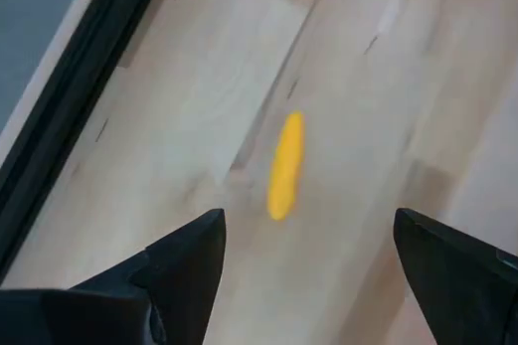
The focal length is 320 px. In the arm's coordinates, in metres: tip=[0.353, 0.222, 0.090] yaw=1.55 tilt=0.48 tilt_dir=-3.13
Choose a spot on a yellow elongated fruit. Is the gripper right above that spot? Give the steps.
Yellow elongated fruit: at (285, 165)
Going straight down, the gripper lands at: (300, 219)
Offset right in the image ~ -0.009 m
Offset up in the image ~ 0.032 m
Image right, in the arm's axes = (cos(yaw), sin(yaw)) = (cos(1.55), sin(1.55)) = (0.021, 1.000)
Image up, in the arm's axes = (-sin(yaw), cos(yaw)) = (-1.000, 0.021)
Move = offset right * image right + offset up * image up = -0.009 * (0.021, 1.000) + 0.032 * (-1.000, 0.021) = (-0.032, -0.008) m
Target = tip + move = (0.353, 0.222) + (-0.032, -0.008) = (0.321, 0.214) m
Distance to move = sqrt((-0.032)**2 + (-0.008)**2) = 0.033 m
Lined up (within 0.02 m)? 0.033 >= 0.02, so no
